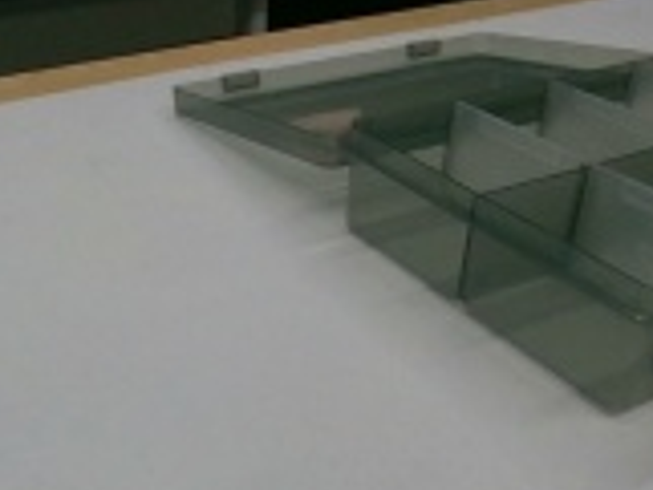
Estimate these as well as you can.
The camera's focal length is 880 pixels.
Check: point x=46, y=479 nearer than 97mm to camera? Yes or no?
No
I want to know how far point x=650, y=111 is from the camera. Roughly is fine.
388mm
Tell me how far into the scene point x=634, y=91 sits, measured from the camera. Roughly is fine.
392mm
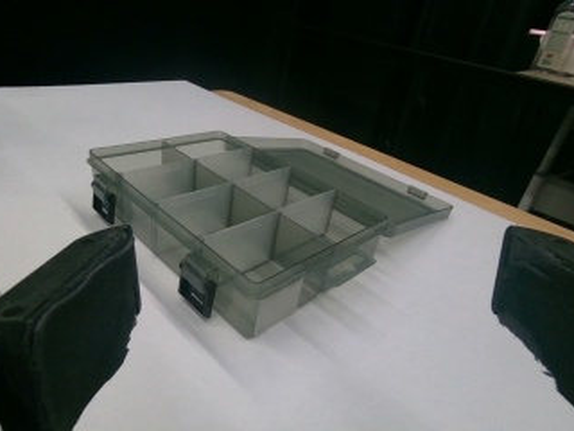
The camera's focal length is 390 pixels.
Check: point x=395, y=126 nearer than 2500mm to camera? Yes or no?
Yes
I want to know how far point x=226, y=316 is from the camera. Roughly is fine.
220mm
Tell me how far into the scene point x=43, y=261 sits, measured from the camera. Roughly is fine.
243mm
